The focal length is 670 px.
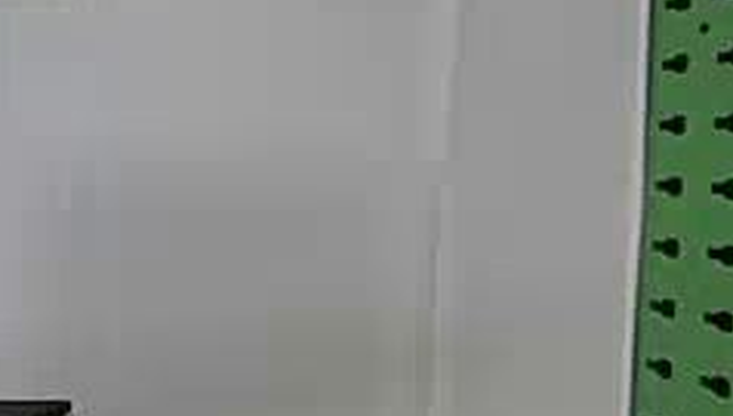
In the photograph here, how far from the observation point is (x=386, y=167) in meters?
0.44

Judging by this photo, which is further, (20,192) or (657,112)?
(657,112)

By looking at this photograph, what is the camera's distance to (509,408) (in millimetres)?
507

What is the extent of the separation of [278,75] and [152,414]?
0.678 feet

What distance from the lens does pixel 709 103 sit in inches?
19.88

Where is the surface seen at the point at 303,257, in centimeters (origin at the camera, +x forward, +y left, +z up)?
(41.3, 3.9, -3.0)

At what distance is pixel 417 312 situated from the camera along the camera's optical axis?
0.46 meters

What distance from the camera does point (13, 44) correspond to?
32.9 centimetres

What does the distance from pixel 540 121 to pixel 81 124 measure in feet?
1.05

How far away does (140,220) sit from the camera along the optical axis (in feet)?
1.19

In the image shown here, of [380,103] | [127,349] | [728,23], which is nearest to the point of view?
[127,349]

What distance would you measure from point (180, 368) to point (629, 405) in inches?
15.34

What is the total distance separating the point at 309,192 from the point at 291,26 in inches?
3.98

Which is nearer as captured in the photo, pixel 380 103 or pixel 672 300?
pixel 380 103

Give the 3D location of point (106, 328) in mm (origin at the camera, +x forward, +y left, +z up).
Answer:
(360, 139, -64)

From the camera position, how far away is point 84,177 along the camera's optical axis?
34.9 cm

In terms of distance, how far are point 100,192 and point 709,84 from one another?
0.44 meters

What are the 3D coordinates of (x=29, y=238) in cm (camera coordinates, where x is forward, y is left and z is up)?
(33.8, 17.0, -1.5)

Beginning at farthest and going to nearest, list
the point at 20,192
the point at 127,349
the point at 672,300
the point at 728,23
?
the point at 672,300, the point at 728,23, the point at 127,349, the point at 20,192

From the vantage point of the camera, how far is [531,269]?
507 mm

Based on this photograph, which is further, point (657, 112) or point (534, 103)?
point (657, 112)

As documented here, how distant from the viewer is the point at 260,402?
40.8cm

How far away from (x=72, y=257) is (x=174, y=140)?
0.265ft
